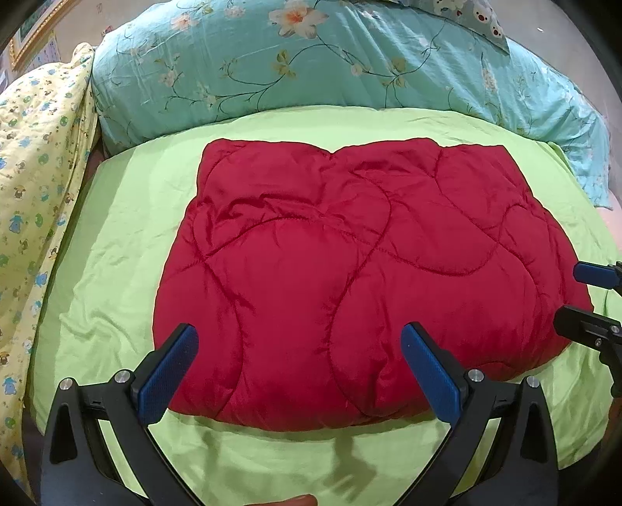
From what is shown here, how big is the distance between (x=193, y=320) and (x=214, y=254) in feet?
0.195

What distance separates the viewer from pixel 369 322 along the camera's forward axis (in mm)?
150

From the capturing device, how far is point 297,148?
24.7 centimetres

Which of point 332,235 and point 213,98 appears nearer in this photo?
point 332,235

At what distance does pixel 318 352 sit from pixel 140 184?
0.478 metres

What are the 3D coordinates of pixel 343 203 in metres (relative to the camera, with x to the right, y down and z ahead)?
(0.039, -0.047, 0.214)

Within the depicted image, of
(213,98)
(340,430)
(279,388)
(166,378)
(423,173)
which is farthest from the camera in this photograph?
(213,98)

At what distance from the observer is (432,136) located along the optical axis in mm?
414

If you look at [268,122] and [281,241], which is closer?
[281,241]

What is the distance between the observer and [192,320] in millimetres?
166

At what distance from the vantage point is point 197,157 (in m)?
0.420

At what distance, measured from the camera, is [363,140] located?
1.352 ft

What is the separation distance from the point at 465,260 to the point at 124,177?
0.631 meters

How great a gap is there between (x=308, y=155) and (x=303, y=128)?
245mm

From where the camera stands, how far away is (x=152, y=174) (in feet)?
1.357

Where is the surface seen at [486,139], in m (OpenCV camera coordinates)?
(0.453, -0.281, 0.403)

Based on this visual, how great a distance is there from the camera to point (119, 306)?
25.7 centimetres

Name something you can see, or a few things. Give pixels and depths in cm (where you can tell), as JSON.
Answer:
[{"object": "teal floral pillow", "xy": [311, 70], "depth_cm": 40.0}, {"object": "lime-green sheet", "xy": [117, 252], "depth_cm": 32.1}, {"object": "folded red quilted garment", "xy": [350, 280], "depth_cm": 16.7}, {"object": "pale yellow quilt", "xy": [35, 175]}]
